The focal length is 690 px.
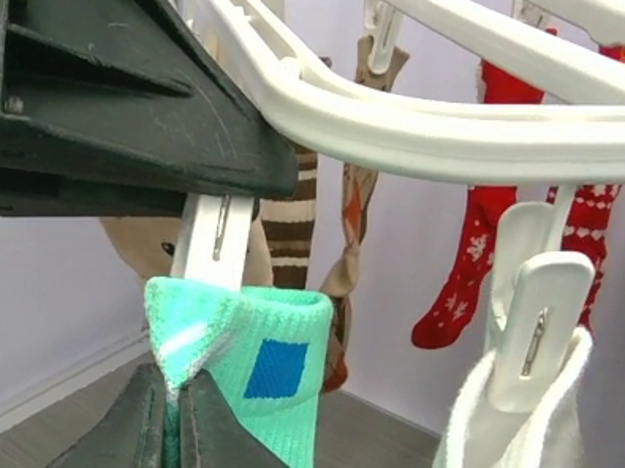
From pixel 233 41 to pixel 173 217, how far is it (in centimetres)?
5.9

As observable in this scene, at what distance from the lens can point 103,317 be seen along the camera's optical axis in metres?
0.88

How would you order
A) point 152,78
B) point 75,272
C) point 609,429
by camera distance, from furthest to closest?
point 75,272 > point 609,429 > point 152,78

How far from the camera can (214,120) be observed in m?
0.18

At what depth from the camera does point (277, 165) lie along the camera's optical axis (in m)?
0.18

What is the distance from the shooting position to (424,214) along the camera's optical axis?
721 mm

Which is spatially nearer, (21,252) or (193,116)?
(193,116)

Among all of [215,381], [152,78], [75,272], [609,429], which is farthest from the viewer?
[75,272]

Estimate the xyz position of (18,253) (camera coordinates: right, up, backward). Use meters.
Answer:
(-0.330, -0.020, -0.727)

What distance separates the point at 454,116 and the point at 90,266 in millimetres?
740

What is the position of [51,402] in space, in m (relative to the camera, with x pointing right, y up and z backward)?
(-0.295, -0.190, -0.727)

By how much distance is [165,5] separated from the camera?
0.572 feet

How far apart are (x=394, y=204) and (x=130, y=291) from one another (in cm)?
38.6

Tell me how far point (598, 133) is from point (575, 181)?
11 millimetres

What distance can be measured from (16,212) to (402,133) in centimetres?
10.2

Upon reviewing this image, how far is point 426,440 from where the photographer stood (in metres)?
0.76

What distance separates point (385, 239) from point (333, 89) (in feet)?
1.91

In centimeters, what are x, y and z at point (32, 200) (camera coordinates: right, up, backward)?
(-7.4, 0.9, -17.3)

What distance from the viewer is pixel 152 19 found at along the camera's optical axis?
0.18 metres

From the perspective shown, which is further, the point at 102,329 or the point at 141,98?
the point at 102,329

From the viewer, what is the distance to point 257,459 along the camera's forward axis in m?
0.09

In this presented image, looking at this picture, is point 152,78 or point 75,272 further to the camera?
point 75,272

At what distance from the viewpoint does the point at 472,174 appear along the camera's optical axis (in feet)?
0.52
